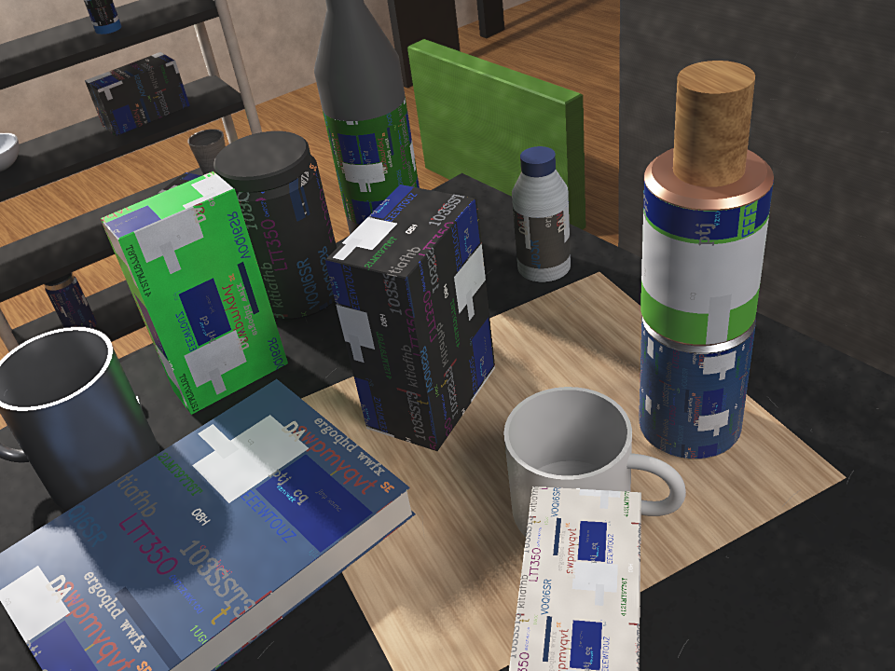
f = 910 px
Give me the depth of the bottle at pixel (541,217).
[a] 1.628 m [b] 0.384 m [c] 0.791 m [d] 0.187 m
c
How much distance lies between the box at pixel (415,313) and the bottle at pixel (541,217), point to point?
[a] 0.063 m [b] 0.120 m [c] 0.230 m
c
Taking 0.32 m as the threshold, is the jar at pixel (283,218) beyond it from the camera?
[a] Yes [b] No
a
How far does the point at (758,249) lie from the point of view of this shot?
[a] 0.792 m [b] 1.156 m [c] 1.687 m [d] 0.543 m
d
